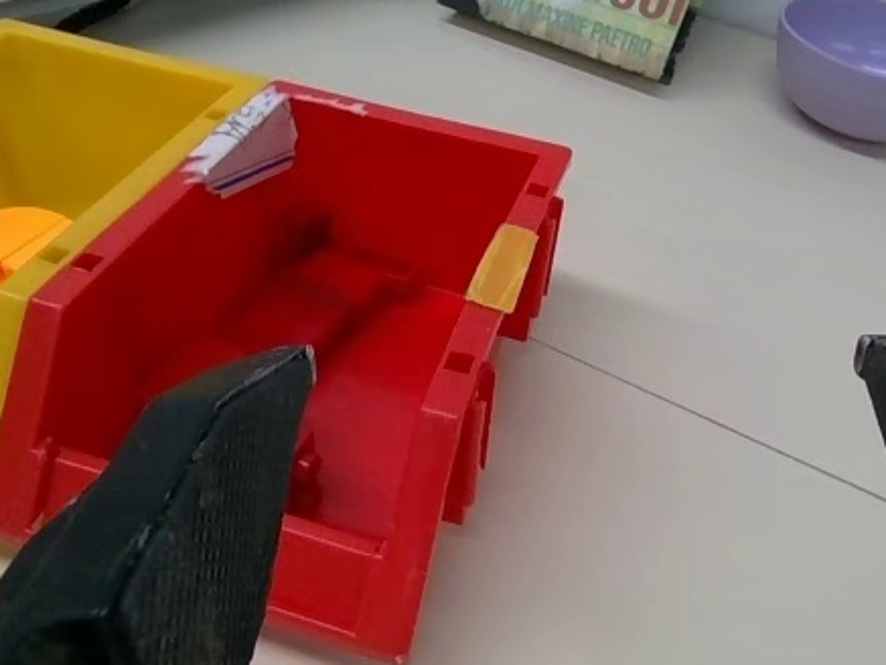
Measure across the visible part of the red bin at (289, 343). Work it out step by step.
True span ≈ 12.4 cm
Edges: (61, 269), (491, 410)
Span in pixels = √((491 - 61)² + (410 - 269)²) = 453 px
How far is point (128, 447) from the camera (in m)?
0.072
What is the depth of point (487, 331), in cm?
22.5
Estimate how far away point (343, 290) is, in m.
0.313
